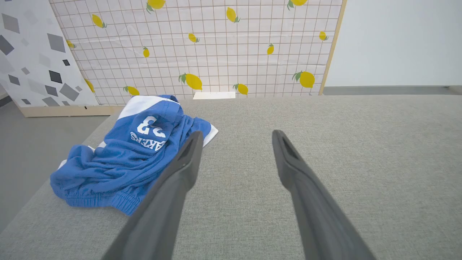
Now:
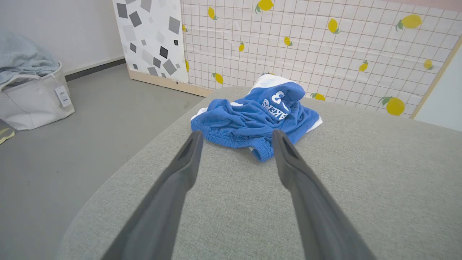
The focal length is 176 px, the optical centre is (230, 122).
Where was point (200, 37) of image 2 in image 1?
[94, 49]
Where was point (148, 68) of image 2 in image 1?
[44, 100]
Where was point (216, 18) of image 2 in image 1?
[105, 25]
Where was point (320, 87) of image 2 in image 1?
[239, 77]
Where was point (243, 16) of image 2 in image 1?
[135, 18]
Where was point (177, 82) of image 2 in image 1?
[85, 107]
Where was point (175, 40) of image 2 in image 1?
[64, 60]
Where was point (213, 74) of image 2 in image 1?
[124, 88]
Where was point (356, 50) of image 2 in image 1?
[259, 35]
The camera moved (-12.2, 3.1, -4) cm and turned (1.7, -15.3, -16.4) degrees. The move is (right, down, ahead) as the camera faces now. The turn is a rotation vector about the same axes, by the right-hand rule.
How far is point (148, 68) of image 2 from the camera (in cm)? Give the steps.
In image 1: (44, 100)
Lens distortion: too large to triangulate
Estimated depth ≈ 126.9 cm
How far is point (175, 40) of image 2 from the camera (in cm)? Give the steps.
In image 1: (64, 60)
Lens distortion: too large to triangulate
Estimated depth ≈ 106.1 cm
